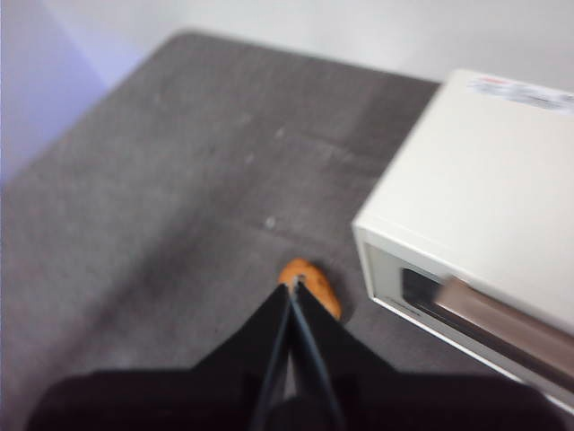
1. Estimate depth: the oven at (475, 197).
321 millimetres
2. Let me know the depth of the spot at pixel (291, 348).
123 millimetres
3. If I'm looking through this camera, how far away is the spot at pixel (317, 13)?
699 millimetres
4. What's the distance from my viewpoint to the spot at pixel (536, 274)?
279 millimetres
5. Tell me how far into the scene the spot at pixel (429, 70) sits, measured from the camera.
662 millimetres
